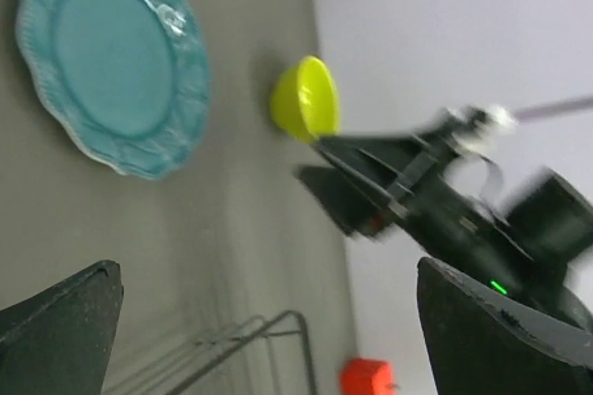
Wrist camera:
fingertip-to-plate @ x=110, y=42 distance	34.2 cm.
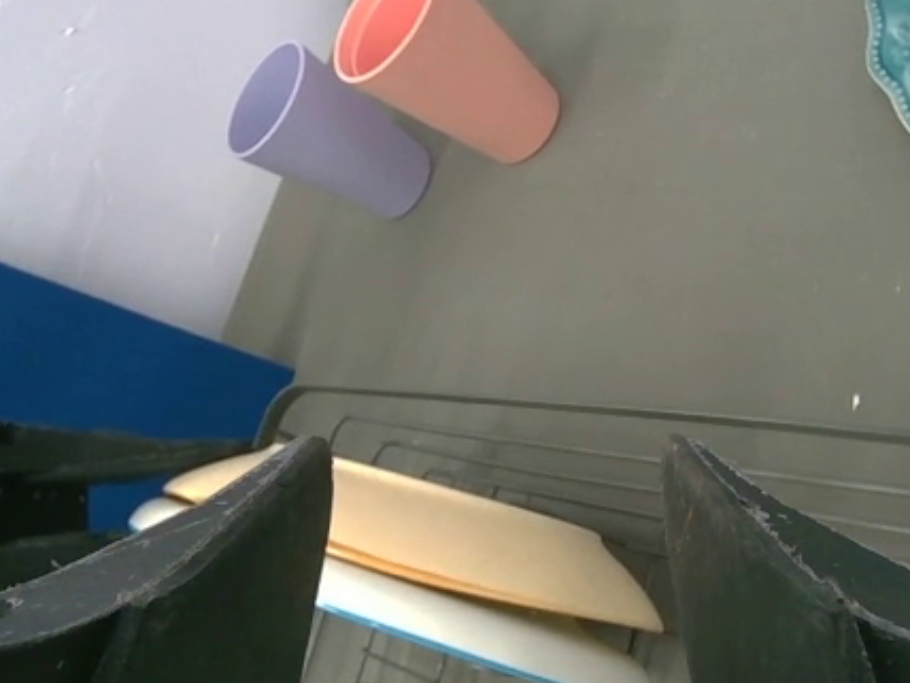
fingertip-to-salmon-pink cup distance	35.6 cm.
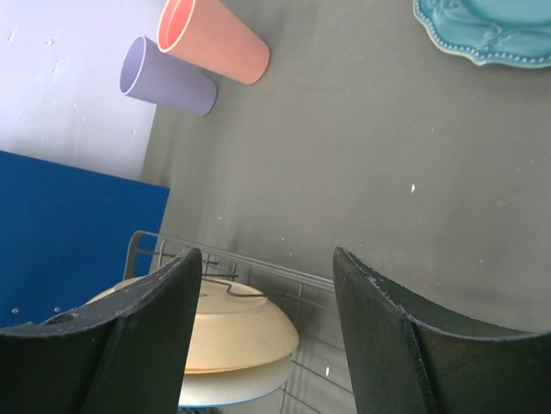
fingertip-to-salmon-pink cup distance	32.7 cm.
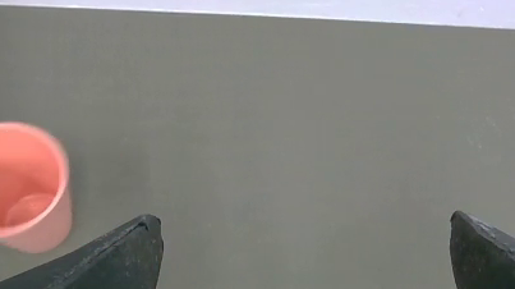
fingertip-to-salmon-pink cup distance	37.9 cm.
